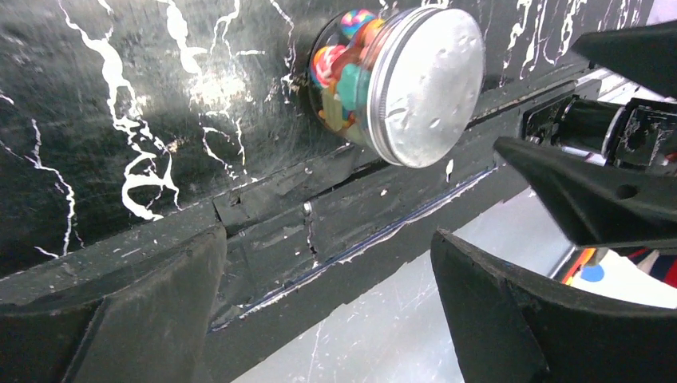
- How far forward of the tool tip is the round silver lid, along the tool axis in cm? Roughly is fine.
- 8 cm.
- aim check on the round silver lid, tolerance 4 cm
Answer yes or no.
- No.
